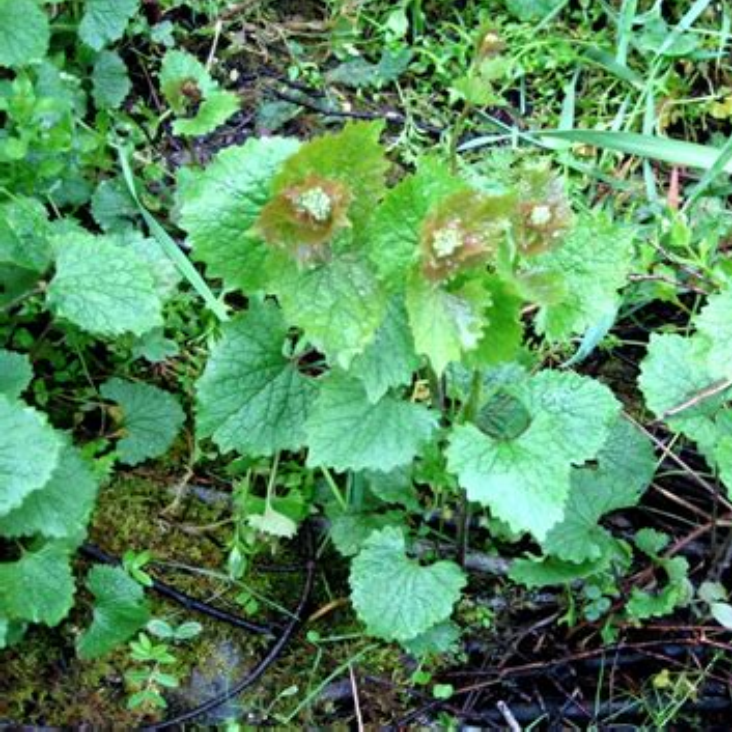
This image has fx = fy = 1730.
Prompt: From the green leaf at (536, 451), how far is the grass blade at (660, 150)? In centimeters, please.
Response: 26

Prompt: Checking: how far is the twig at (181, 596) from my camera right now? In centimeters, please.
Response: 80

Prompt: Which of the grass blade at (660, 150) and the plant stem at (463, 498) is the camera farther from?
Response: grass blade

